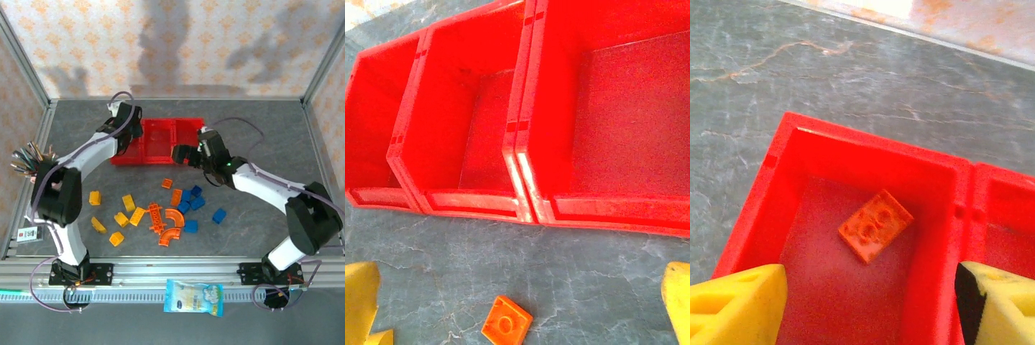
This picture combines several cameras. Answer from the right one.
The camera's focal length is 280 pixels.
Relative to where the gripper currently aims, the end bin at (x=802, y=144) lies 1.6 inches to the left and 0.4 inches up.
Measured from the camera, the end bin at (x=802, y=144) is 7.1 inches away.
